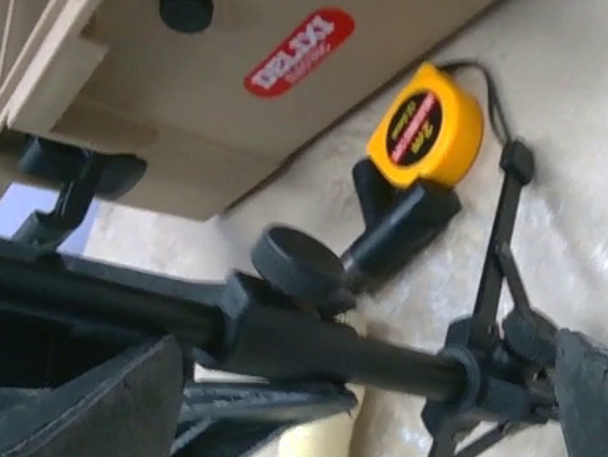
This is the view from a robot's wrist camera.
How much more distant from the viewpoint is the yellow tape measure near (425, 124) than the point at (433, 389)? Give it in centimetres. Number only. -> 13.6
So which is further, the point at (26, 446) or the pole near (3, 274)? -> pole near (3, 274)
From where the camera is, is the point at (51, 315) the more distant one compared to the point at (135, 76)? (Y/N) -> N
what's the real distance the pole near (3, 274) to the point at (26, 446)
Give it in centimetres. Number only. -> 5.2
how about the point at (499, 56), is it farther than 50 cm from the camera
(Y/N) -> N
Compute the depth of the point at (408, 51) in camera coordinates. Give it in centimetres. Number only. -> 35.7
